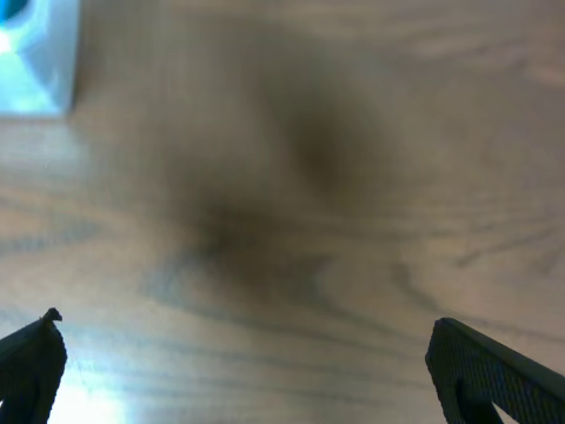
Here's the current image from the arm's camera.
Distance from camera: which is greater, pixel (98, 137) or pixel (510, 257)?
pixel (510, 257)
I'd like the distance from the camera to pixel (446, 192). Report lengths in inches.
12.4
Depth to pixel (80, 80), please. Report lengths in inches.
9.9
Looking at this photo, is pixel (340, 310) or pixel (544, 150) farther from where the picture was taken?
pixel (544, 150)
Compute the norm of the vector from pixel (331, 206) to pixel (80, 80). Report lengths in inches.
7.8
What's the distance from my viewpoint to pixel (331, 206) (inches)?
11.2
